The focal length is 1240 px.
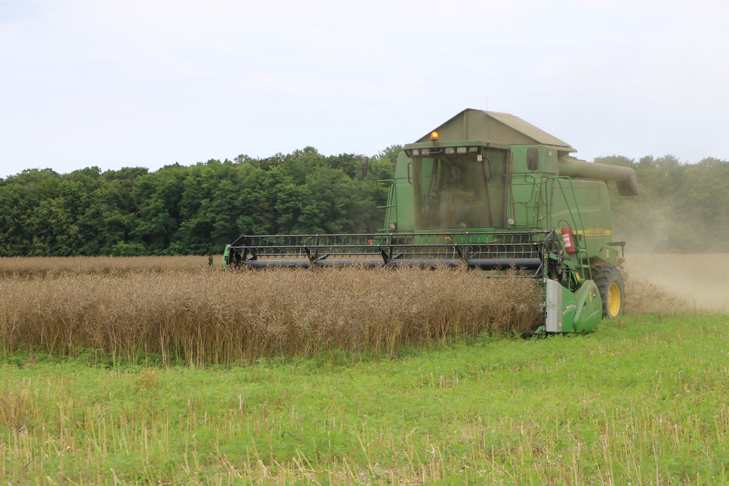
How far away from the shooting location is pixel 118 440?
6.85 meters

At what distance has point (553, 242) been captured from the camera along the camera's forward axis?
15.5m

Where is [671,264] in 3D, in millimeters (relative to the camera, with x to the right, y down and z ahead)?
(9391, 667, 37781)

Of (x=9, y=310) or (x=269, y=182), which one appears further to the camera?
(x=269, y=182)

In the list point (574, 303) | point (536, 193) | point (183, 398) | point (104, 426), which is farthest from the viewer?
point (536, 193)

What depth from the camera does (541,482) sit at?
211 inches

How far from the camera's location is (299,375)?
10859 mm

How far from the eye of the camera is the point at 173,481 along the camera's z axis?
18.6ft

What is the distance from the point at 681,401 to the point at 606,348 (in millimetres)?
4626

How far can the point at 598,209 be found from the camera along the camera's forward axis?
68.7 ft

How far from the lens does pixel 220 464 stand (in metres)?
6.13

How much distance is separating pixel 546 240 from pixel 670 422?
814cm

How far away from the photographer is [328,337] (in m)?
12.3

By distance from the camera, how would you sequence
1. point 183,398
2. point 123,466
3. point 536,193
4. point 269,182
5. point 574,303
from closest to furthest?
point 123,466 → point 183,398 → point 574,303 → point 536,193 → point 269,182

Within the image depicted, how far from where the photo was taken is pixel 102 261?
54.8 metres

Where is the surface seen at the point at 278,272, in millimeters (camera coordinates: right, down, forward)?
(-1099, 378, 15867)

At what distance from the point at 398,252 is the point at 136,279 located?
5.34 meters

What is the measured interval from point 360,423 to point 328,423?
218 mm

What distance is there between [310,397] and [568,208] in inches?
386

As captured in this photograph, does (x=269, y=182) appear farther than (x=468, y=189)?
Yes

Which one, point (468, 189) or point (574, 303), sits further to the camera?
point (468, 189)

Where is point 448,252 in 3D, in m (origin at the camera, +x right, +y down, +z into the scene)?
(1.18, 0.14, 17.41)

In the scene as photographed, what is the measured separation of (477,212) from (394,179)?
2.91 meters
